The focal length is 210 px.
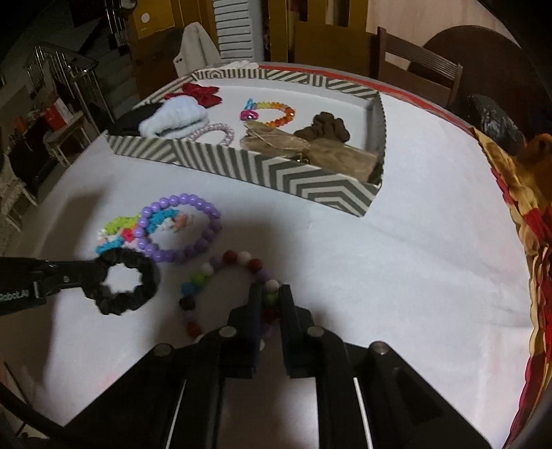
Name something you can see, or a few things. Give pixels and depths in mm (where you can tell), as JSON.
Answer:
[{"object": "mixed-colour bead bracelet", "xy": [221, 273]}, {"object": "brown scrunchie", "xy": [328, 131], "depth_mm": 180}, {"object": "rainbow bead bracelet", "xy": [273, 112]}, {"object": "red bow", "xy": [204, 93], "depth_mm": 265}, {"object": "clear coil hair tie", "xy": [214, 133]}, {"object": "tan bow", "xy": [311, 152], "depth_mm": 158}]

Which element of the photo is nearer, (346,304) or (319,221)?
(346,304)

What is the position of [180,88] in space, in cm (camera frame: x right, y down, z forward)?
(-15.4, -26.4, 28.6)

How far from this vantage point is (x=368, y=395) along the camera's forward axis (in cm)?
5.1

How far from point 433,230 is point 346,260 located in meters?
0.100

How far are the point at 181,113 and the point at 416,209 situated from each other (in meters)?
0.269

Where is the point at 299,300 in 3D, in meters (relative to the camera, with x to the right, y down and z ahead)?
(0.021, 0.040, 0.128)

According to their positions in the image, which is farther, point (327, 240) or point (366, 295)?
point (327, 240)

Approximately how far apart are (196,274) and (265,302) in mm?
50

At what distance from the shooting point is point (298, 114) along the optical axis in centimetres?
24.0

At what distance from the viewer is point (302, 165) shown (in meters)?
0.137

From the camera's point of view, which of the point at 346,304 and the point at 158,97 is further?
the point at 158,97

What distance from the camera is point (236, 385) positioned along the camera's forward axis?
10.1 centimetres

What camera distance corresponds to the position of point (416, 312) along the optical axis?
0.116 meters

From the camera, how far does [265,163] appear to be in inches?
5.87

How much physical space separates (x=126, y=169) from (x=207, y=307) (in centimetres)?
20.2

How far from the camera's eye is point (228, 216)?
6.41 inches

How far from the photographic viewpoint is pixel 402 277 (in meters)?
0.131
